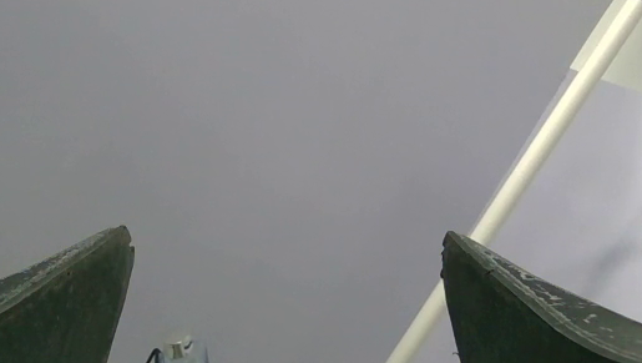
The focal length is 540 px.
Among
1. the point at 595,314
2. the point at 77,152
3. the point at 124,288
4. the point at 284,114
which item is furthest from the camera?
the point at 284,114

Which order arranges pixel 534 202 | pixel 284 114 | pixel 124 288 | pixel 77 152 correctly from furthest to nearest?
pixel 534 202 → pixel 284 114 → pixel 77 152 → pixel 124 288

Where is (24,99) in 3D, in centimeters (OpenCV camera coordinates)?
(-36.9, -10.2, 65.5)

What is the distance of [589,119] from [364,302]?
0.557m

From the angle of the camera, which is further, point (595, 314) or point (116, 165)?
point (116, 165)

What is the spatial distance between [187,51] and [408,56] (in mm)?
368

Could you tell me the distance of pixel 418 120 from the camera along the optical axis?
3.153 feet

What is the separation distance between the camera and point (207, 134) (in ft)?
2.581

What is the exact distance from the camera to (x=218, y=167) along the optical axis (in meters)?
0.818

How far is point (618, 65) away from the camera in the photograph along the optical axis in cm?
101.7

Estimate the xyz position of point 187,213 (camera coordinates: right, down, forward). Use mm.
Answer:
(-206, 50, 824)

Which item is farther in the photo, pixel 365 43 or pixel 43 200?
pixel 365 43

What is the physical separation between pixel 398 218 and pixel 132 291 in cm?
49.6

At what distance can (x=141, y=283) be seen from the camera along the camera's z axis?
0.832 meters

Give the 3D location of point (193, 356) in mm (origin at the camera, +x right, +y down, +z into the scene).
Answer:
(-154, 211, 648)

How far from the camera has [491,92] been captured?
3.336 feet

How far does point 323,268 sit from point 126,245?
0.864 metres

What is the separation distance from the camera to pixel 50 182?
709mm

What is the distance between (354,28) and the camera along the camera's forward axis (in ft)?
2.721

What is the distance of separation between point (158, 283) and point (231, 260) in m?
0.122

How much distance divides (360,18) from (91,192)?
1.549 ft

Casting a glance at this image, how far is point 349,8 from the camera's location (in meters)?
0.810

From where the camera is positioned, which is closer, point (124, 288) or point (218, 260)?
point (124, 288)
